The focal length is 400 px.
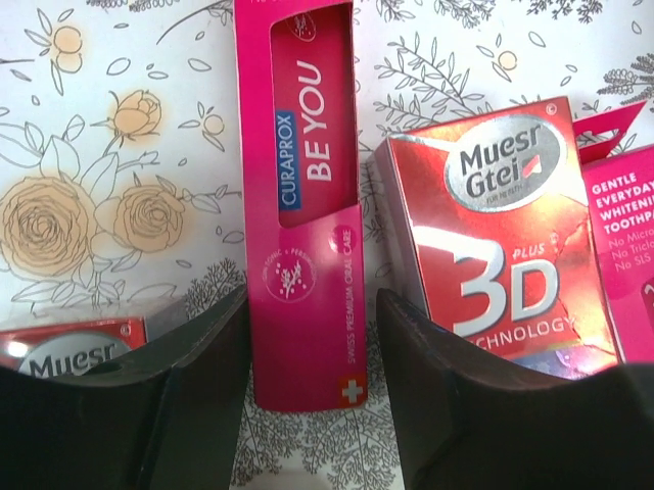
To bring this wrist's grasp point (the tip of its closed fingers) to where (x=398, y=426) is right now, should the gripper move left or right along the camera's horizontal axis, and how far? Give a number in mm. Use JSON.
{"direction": "right", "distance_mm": 23}

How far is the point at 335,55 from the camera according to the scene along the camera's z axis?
13.5 cm

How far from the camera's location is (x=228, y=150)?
0.508 ft

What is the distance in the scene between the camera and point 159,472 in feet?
0.219

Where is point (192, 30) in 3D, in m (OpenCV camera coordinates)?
(-0.049, -0.084, 0.153)

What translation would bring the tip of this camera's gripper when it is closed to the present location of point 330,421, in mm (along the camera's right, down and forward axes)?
(6, 51, 11)

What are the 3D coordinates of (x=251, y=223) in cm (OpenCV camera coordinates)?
(-2.1, -0.8, 12.4)

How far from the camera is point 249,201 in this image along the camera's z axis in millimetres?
123

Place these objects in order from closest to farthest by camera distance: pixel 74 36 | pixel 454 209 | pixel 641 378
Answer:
pixel 641 378
pixel 454 209
pixel 74 36

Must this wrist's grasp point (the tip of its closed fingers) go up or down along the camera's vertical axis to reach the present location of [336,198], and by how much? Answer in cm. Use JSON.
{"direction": "up", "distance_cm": 3.5}

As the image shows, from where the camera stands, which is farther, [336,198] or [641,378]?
[336,198]

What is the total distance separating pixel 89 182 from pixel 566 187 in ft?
0.548

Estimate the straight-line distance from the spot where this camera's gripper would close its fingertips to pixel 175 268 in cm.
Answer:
5.6

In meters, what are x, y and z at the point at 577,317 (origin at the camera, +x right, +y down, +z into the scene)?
(0.080, 0.021, 0.122)

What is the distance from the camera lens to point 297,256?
12.5 cm

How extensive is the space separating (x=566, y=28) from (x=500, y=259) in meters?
0.107

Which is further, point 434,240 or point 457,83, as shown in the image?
point 457,83

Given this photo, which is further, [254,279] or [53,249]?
[53,249]

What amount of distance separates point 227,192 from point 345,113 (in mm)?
54

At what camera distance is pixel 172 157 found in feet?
0.506

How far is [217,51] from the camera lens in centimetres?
15.3

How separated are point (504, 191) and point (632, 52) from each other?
10.0cm

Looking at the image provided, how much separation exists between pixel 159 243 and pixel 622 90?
193mm

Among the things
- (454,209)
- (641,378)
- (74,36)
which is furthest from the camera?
(74,36)

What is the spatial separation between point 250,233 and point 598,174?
0.111m

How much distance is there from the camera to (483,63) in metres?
0.156

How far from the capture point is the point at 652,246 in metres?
0.126
